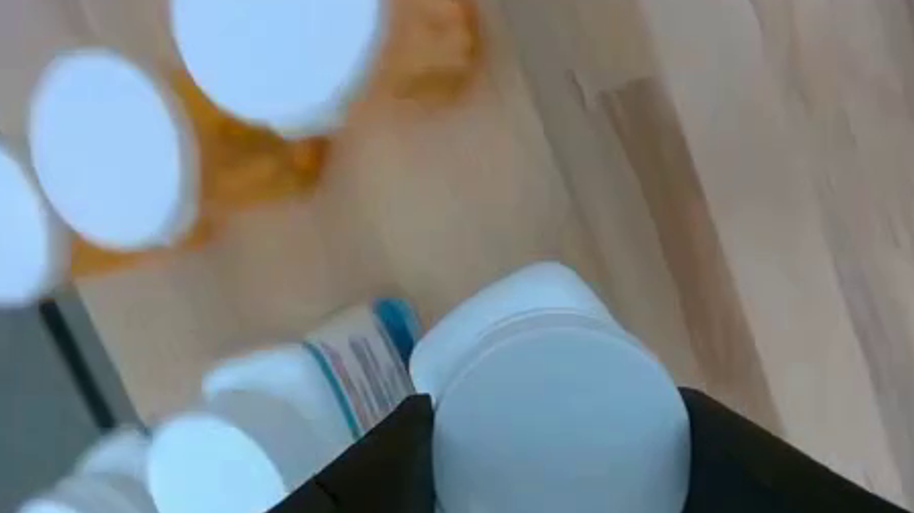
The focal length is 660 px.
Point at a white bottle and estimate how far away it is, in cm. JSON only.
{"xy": [300, 395], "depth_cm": 15.5}
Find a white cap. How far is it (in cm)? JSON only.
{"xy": [1, 241], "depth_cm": 17.1}
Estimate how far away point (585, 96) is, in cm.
31.9
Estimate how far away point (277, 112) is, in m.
0.13
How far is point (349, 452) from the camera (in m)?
0.08
